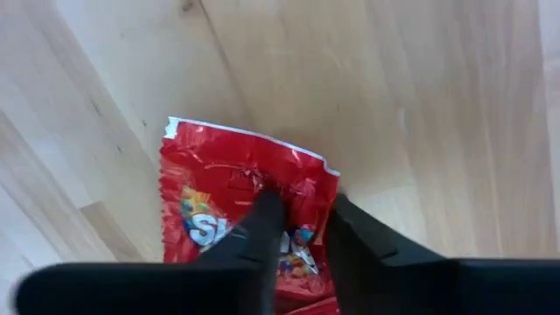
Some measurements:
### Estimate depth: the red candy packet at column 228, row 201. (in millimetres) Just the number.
91

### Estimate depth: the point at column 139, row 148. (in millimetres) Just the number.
102

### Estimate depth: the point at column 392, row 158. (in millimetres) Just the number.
94

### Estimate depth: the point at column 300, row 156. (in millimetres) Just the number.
85

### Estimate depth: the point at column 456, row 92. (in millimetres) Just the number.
85

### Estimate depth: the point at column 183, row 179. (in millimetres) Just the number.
91

